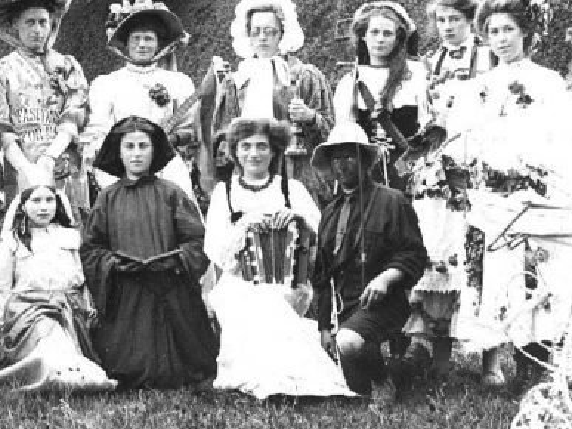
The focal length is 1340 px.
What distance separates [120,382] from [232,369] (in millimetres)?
625

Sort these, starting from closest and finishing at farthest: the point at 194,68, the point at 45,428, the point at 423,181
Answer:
the point at 45,428, the point at 423,181, the point at 194,68

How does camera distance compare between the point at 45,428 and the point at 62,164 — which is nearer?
the point at 45,428

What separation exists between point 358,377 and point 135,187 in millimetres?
1637

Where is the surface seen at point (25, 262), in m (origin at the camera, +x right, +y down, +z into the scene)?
(-1.37, 0.25, 6.99)

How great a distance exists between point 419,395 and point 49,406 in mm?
1783

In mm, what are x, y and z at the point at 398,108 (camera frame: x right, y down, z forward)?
(621, -587, 7454)

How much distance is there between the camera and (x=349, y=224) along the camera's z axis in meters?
6.84

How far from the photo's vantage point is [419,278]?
674cm

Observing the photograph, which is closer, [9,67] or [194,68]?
[9,67]

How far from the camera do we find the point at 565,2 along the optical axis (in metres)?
10.6

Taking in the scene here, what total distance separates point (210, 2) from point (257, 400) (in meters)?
9.62

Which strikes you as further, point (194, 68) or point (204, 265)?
point (194, 68)

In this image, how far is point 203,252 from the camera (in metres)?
7.12

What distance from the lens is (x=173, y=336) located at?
693 cm

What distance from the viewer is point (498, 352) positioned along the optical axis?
23.4 feet

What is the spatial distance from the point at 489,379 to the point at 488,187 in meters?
1.22

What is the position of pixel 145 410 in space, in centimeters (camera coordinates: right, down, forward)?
(-66, 91, 627)

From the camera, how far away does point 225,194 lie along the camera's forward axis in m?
7.19

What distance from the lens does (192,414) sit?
617 centimetres

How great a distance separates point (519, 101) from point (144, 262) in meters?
2.10

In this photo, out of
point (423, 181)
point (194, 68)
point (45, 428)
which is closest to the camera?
point (45, 428)

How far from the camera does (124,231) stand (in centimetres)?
710
